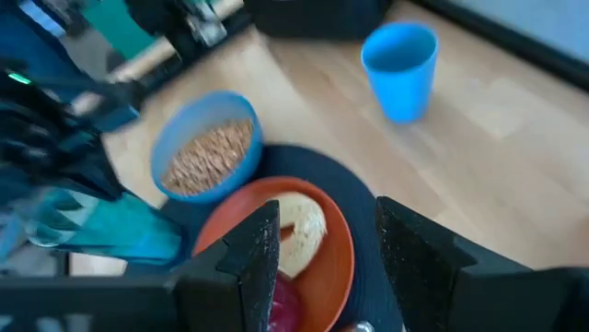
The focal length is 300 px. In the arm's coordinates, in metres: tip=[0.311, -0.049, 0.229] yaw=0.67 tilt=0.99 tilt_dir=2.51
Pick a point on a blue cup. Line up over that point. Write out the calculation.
Blue cup: pixel (399, 49)
Going straight down, the gripper lands at: (395, 306)
Offset right in the picture: about 0.062 m
Offset up in the picture: about 0.267 m
Picture right, in the arm's axes = (cos(yaw), sin(yaw)) = (cos(0.67), sin(0.67)) = (0.784, 0.621)
Picture up, in the arm's axes = (-sin(yaw), cos(yaw)) = (-0.621, 0.784)
Move = offset right * picture right + offset up * picture up = 0.062 * (0.784, 0.621) + 0.267 * (-0.621, 0.784) = (-0.117, 0.248) m
Target = tip + move = (0.311, -0.049) + (-0.117, 0.248) = (0.194, 0.199) m
Distance to move = sqrt((-0.117)^2 + 0.248^2) = 0.274 m
Lined up before moving (within 0.02 m)? 0.274 >= 0.02, so no
